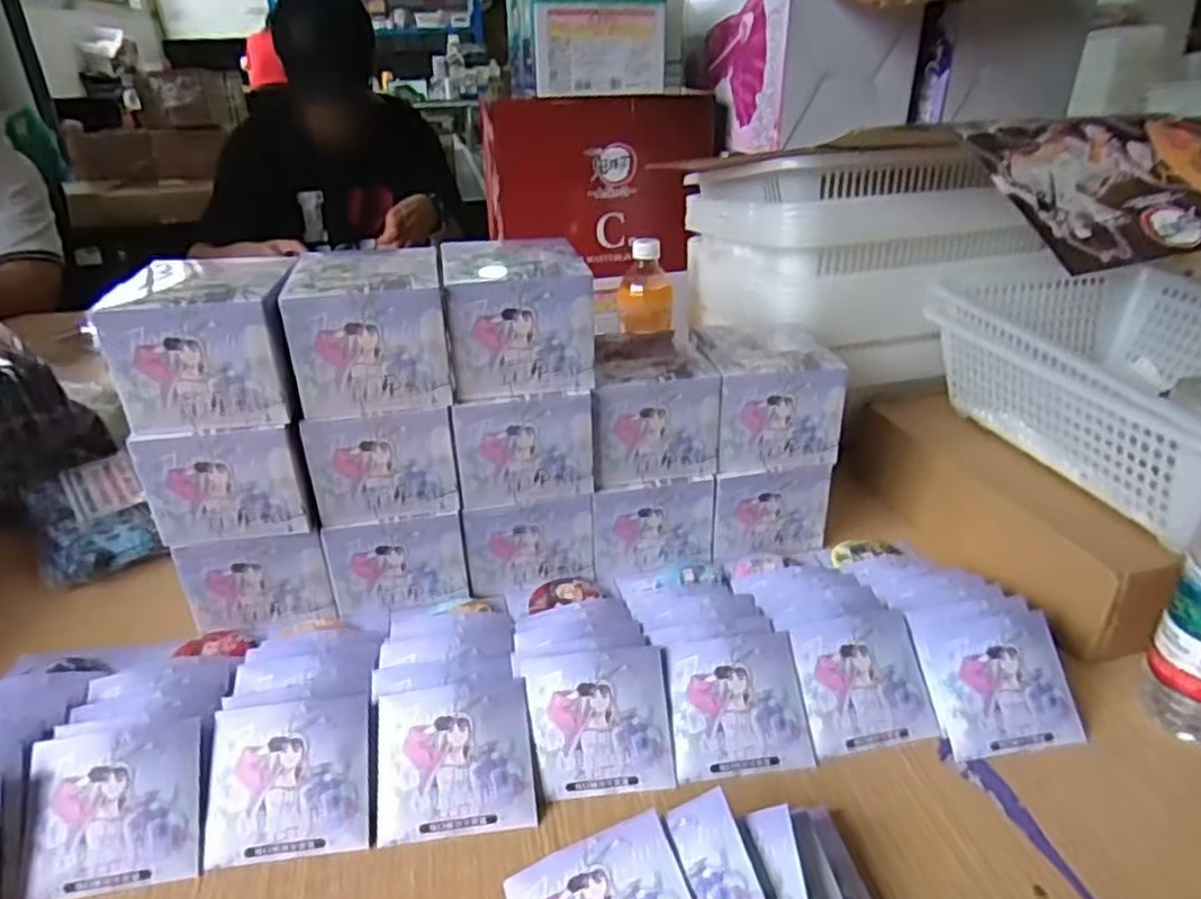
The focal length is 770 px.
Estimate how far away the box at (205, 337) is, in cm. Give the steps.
Endpoints: (98, 347), (286, 347)
True size ≈ 13.6 cm
Size in pixels = 286 - 98 = 188 px
Depth = focal length * true size / size in pixels = 770 * 13.6 / 188 = 55.7 cm
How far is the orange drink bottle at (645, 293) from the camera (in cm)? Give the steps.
Endpoints: (645, 237), (644, 336)
True size ≈ 11.3 cm
Size in pixels = sqrt((645 - 644)^2 + (336 - 237)^2) = 99 px
Depth = focal length * true size / size in pixels = 770 * 11.3 / 99 = 87.9 cm
